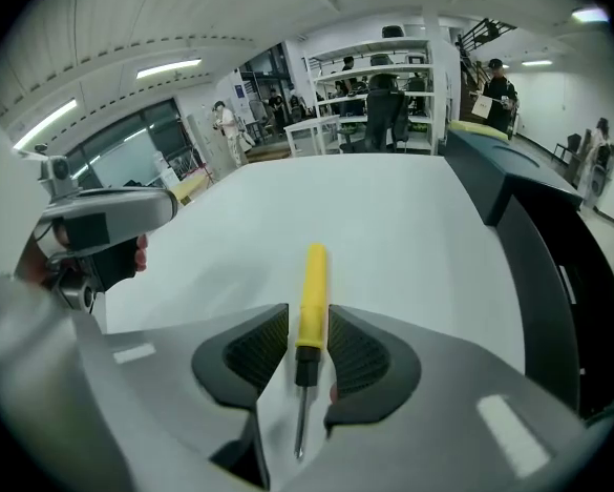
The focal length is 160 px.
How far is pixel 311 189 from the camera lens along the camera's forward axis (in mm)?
278

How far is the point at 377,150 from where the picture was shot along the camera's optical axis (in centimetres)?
131.0

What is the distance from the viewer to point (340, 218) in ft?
0.674

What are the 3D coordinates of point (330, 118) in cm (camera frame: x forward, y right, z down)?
(190.6, 33.7, -187.7)

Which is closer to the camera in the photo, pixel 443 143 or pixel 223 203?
pixel 223 203

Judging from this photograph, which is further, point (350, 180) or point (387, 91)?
point (387, 91)

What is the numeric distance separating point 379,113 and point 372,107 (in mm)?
88

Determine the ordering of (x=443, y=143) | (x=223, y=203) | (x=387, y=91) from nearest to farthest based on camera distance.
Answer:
(x=223, y=203), (x=387, y=91), (x=443, y=143)

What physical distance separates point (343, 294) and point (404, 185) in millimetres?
204

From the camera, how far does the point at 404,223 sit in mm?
170

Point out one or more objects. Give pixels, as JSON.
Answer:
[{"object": "screwdriver", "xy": [312, 282]}]

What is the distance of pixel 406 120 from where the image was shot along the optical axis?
135.5 cm

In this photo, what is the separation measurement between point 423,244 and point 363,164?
0.234 metres

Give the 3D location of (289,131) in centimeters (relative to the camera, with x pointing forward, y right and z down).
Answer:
(193.5, -26.5, -162.3)

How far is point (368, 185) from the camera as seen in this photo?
9.56 inches

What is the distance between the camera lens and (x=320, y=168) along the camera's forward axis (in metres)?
0.336

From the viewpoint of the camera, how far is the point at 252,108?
4.109 metres

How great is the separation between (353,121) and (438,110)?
4.655 feet
